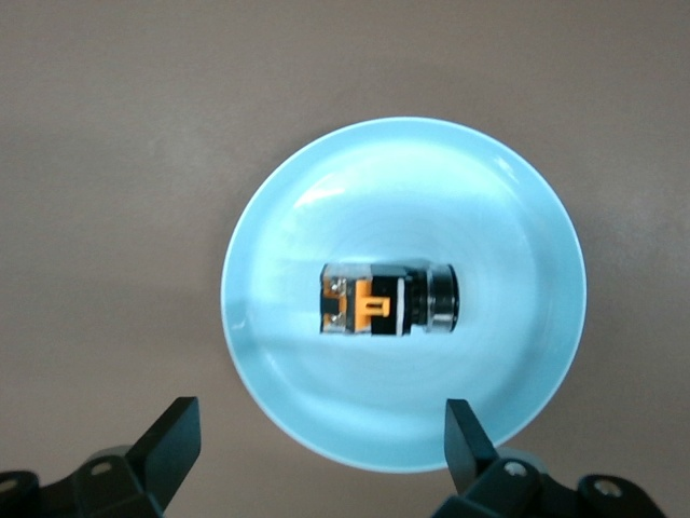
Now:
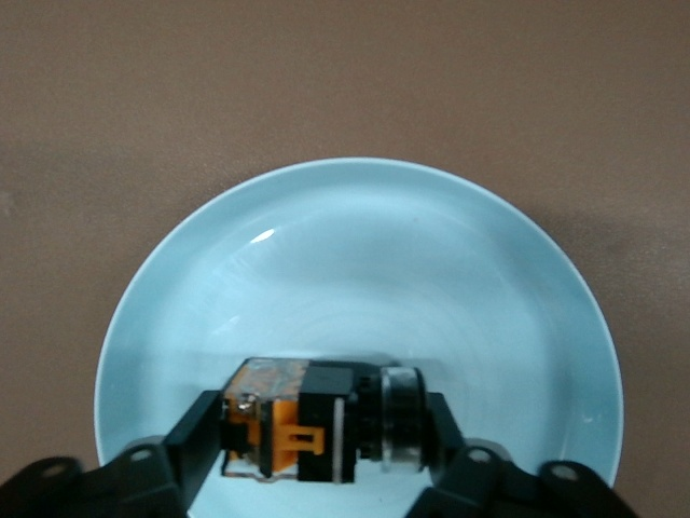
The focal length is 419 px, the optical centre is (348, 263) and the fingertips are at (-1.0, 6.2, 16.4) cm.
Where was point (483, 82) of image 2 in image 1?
[499, 64]
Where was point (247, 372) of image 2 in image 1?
[330, 269]
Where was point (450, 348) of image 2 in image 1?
[468, 258]
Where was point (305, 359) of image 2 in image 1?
[366, 263]
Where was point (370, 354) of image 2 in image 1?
[412, 259]
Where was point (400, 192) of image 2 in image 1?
[436, 143]
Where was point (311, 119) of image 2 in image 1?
[372, 89]
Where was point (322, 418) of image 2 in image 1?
[389, 292]
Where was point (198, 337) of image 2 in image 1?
[288, 246]
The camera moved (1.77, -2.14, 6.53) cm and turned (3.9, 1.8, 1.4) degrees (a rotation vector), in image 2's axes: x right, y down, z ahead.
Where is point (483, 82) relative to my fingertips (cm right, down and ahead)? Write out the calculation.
Match in image 1: (499, 64)
Lens distortion: small, but the shift is too small to rely on once the turn is undone
Depth by eye ≈ 15.4 cm
Right of the camera = (x - centre x) * depth / focal length = (483 - 348) * 15.4 / 419 = 5.0 cm
Down from the camera = (y - centre y) * depth / focal length = (82 - 263) * 15.4 / 419 = -6.7 cm
From the fingertips = (right, down, depth) - fingertips = (5.0, -6.7, 15.4) - (-1.0, 6.2, 16.4) = (6.0, -12.9, -1.0) cm
Is that point where the fingertips would close? no
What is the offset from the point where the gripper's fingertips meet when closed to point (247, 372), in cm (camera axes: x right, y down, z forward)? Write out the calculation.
Match in image 1: (330, 269)
Lens distortion: small
Without the rotation = (330, 269) rotated by (-3.9, -1.8, -1.4) degrees = (317, 298)
Shift in y = 298 - 372 = -74 px
Pixels from centre = 298 - 263 = 35 px
Depth = (focal length * move down - pixels from centre * move ahead) / shift = (419 * (-2.14) - 35 * 6.53) / (-74) = (-896.66 - 228.55) / (-74) = -1125.21 / (-74) = 15.2 cm
Right of the camera = (x - centre x) * depth / focal length = (247 - 348) * 15.2 / 419 = -3.7 cm
Down from the camera = (y - centre y) * depth / focal length = (372 - 263) * 15.2 / 419 = 4.0 cm
From the fingertips = (right, down, depth) - fingertips = (-3.7, 4.0, 15.2) - (-1.0, 6.2, 16.4) = (-2.7, -2.2, -1.2) cm
Is that point where the fingertips would close? no
